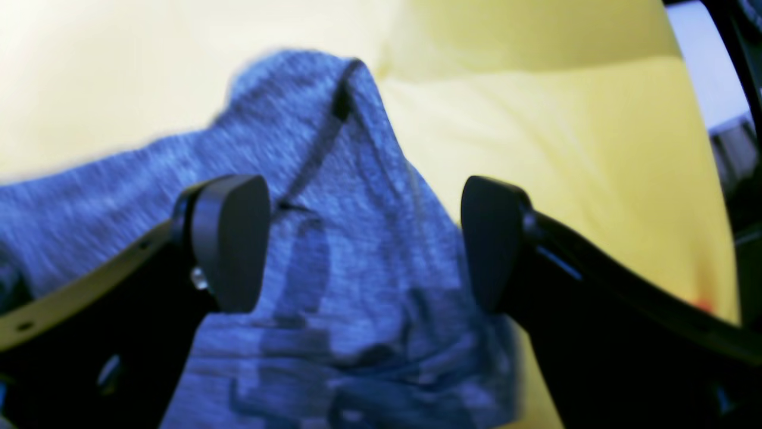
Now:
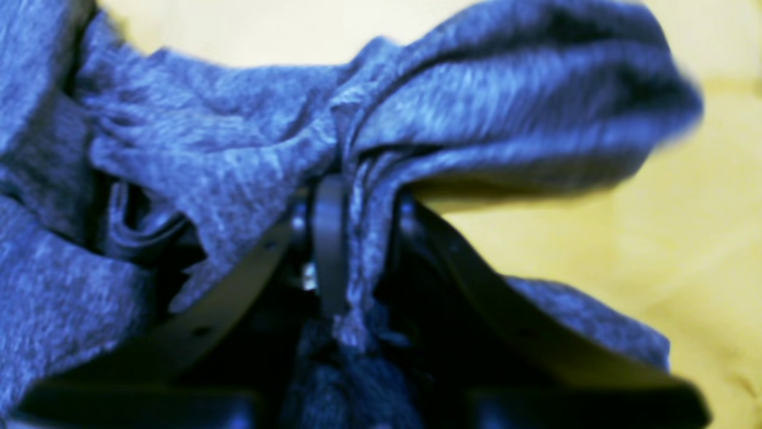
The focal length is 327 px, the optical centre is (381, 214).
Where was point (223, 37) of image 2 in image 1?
[41, 164]
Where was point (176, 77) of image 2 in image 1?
[8, 203]
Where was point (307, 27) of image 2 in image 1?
[98, 139]
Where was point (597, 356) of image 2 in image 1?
on the gripper
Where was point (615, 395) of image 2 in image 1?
on the gripper
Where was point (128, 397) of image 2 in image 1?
on the gripper
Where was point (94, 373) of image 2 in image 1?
on the gripper
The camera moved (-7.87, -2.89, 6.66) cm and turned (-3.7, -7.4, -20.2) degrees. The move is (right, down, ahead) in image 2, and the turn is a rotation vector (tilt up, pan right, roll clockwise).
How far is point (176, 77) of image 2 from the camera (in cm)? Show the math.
In image 1: (8, 203)
Lens distortion: too large to triangulate
Depth by eye: about 11.2 cm
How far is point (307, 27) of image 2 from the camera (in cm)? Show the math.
In image 1: (98, 139)
Lens distortion: small
Without the rotation = (98, 139) rotated by (3.7, 7.4, 20.2) degrees = (201, 44)
Disparity in x = 201 - 307 = -106 px
Pixels from centre = 201 - 381 = -180 px
Depth = (focal length * move right - pixels from centre * move ahead) / disparity = (327 * (-7.87) - (-180) * 6.66) / (-106) = (-2573.49 - (-1198.8)) / (-106) = -1374.69 / (-106) = 13.0 cm
